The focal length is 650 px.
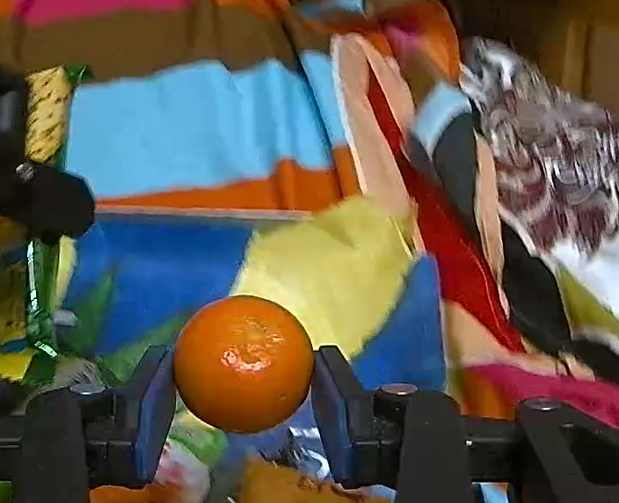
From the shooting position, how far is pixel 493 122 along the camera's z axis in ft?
1.373

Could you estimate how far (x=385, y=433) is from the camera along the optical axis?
99 millimetres

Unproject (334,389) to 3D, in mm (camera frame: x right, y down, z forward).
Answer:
(5, 24, 114)

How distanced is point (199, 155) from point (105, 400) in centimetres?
30.7

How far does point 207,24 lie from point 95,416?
0.374 metres

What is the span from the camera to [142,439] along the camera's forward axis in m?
0.097

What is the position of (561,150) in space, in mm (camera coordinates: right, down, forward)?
(159, -60, 388)

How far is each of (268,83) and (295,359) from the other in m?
0.317

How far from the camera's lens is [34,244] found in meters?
0.168

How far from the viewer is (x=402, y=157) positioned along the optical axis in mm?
413

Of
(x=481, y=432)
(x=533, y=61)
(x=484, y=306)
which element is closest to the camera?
(x=481, y=432)

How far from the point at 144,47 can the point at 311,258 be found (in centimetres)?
20.0

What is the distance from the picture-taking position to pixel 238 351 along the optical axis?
0.124m

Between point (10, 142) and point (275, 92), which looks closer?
point (10, 142)

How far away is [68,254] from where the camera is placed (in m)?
0.330

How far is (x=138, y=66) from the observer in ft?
1.343

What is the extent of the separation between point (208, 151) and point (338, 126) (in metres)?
0.080

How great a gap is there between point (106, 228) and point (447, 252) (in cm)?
18.2

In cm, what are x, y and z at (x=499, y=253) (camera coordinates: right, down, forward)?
(9.9, 0.2, 33.3)

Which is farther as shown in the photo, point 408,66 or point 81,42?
point 408,66

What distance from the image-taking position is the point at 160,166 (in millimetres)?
389

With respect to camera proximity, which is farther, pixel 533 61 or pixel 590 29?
pixel 533 61

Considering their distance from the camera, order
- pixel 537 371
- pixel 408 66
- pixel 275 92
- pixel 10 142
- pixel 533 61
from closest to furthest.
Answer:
1. pixel 10 142
2. pixel 537 371
3. pixel 275 92
4. pixel 408 66
5. pixel 533 61
